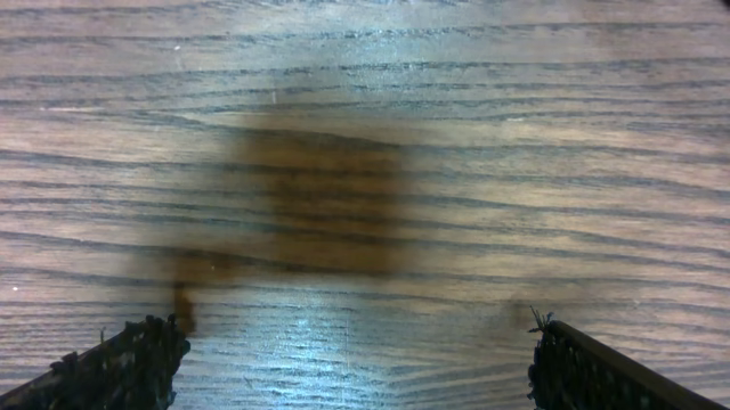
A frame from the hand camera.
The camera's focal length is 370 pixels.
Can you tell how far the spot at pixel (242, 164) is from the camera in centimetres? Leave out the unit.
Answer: 10
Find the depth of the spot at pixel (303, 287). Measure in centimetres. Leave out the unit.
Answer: 10
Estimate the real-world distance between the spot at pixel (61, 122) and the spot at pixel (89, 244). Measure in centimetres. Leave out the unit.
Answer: 3
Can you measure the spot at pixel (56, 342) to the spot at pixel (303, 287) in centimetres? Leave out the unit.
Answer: 7
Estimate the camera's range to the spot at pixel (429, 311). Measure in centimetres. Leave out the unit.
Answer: 11
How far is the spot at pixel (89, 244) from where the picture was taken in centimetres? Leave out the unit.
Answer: 10
